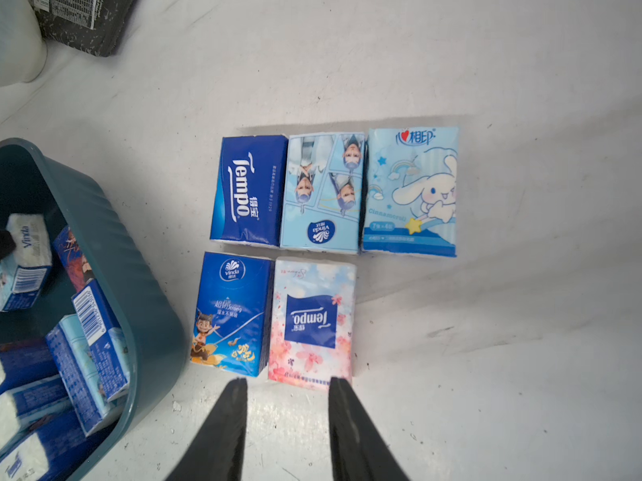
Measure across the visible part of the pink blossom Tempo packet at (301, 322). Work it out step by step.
True size ≈ 5.1 cm
Endpoints: (271, 321), (352, 326)
Apparent size = √((352 - 271)² + (326 - 321)²) = 81 px
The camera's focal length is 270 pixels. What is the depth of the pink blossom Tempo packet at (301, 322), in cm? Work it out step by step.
Distance from the camera = focal length × true size / apparent size = 270 × 5.1 / 81 = 17.0 cm
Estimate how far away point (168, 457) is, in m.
0.219
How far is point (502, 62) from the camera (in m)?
0.176
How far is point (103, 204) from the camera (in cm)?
24.4
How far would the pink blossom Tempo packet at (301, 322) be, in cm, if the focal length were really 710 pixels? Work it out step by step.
Distance from the camera = focal length × true size / apparent size = 710 × 5.1 / 81 = 44.7 cm
